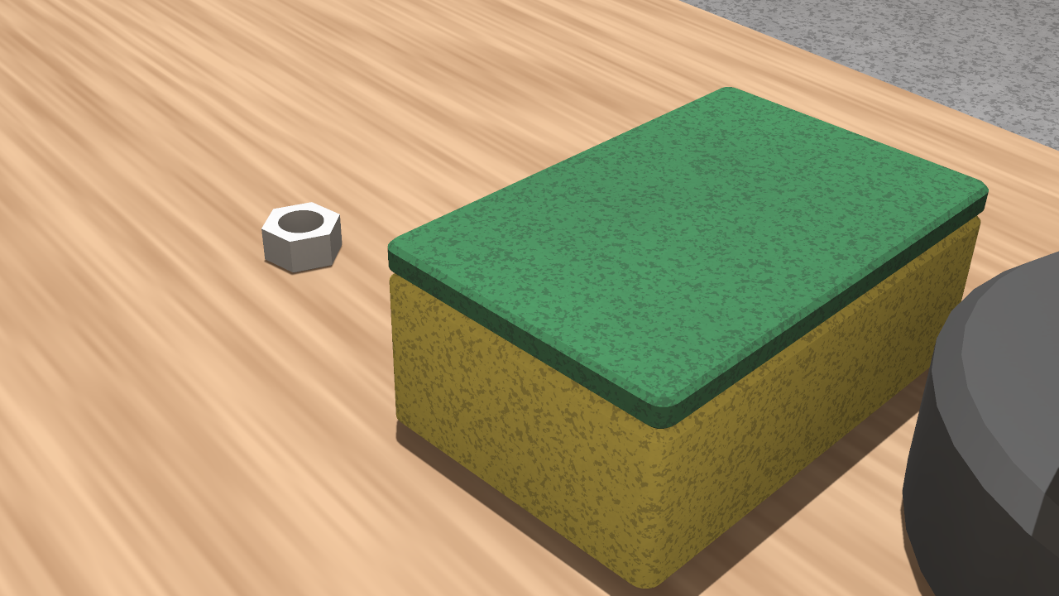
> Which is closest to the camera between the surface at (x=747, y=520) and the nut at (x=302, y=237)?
the surface at (x=747, y=520)
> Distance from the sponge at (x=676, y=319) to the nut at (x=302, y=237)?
11.3 cm
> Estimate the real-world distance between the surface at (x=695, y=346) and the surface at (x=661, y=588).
4.3 cm
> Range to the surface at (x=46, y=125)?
35.0 cm
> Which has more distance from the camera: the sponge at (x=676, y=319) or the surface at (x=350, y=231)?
the surface at (x=350, y=231)
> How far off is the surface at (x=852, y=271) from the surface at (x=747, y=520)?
4.8 cm
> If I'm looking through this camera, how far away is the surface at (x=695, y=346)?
19.8 cm
